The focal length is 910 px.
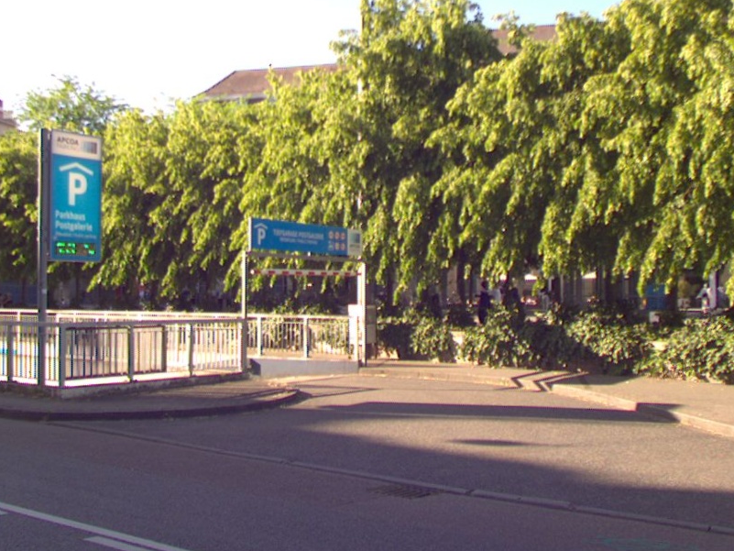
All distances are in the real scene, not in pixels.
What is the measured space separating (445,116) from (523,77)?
2.43m

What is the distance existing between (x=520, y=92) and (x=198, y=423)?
1002 centimetres

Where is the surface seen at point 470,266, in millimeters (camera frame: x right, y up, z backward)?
(2524, 220, -23140)

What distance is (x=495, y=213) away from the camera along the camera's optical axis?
17656 mm

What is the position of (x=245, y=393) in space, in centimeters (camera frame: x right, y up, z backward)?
(-188, -176, -1388)

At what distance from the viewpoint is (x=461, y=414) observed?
40.3 ft

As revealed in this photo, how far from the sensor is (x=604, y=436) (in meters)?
10.7

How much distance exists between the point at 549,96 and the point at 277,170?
8294mm

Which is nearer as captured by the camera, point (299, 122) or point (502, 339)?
point (502, 339)

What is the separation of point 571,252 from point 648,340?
6.48 ft

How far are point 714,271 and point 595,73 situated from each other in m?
3.91

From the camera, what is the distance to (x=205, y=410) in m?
12.1

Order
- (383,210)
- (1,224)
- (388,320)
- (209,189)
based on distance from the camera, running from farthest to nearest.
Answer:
1. (1,224)
2. (209,189)
3. (388,320)
4. (383,210)

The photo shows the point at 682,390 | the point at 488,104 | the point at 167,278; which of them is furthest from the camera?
the point at 167,278

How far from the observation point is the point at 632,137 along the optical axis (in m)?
15.6

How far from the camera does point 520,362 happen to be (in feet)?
59.0

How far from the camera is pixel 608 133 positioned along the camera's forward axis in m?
16.3

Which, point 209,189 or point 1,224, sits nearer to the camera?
point 209,189

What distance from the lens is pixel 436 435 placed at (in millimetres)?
10730

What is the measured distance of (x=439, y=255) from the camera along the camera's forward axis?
19.1 metres

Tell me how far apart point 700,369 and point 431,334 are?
20.6ft

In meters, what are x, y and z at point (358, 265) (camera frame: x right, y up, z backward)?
(-0.22, 0.22, -20.99)

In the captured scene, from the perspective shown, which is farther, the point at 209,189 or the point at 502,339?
the point at 209,189
